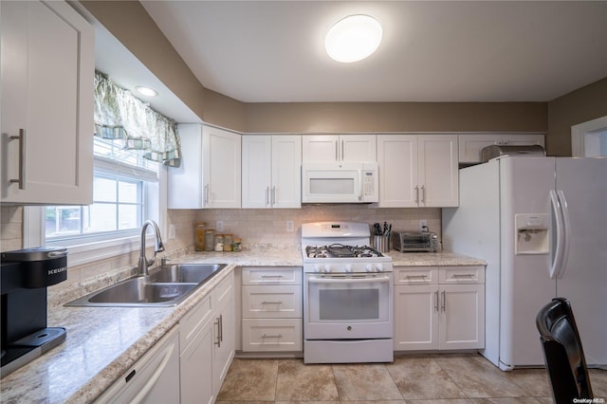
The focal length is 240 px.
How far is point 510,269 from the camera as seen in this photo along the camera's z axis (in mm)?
1884

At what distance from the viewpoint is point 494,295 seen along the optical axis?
2006 millimetres

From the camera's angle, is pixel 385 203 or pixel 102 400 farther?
pixel 385 203

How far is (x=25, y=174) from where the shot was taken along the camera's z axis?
2.37ft

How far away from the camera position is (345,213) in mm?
2723

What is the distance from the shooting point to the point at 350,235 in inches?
102

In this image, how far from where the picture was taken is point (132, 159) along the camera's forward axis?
5.95ft

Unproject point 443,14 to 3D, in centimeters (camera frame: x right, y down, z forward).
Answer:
(81, -108, 137)

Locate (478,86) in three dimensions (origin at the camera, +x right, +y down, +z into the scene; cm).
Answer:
(159, -105, 216)

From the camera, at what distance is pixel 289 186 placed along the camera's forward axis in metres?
2.44

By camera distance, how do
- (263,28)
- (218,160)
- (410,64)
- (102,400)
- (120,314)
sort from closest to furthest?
(102,400) → (120,314) → (263,28) → (410,64) → (218,160)

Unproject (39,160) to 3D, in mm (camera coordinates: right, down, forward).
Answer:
(-853, -133, 769)

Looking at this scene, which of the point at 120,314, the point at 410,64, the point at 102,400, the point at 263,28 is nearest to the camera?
the point at 102,400

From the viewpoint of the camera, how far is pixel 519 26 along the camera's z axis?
1475 millimetres

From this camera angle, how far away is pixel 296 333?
2084mm

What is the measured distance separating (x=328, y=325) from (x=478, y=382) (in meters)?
1.20

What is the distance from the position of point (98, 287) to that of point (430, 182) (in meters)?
2.80

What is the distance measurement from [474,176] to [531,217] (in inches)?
21.4

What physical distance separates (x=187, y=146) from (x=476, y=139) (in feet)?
9.46

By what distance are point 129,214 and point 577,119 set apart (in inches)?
158

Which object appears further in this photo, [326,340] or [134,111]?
[326,340]

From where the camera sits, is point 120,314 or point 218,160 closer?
point 120,314

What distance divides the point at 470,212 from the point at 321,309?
1683 millimetres
